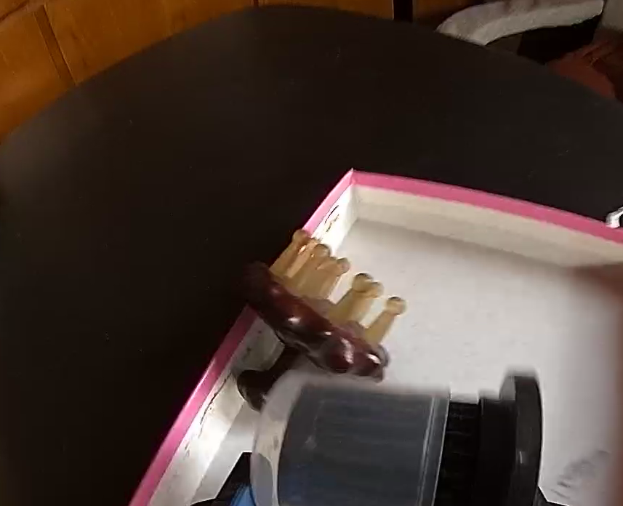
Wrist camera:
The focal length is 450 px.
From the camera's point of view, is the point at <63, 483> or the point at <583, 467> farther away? the point at <63, 483>
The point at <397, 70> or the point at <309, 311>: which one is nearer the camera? the point at <309, 311>
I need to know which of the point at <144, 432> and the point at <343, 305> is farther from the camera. the point at <144, 432>
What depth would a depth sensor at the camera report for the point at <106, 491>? approximately 16.8 cm
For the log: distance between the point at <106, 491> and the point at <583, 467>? approximately 20.5 cm
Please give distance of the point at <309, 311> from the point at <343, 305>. approximately 1.2 cm
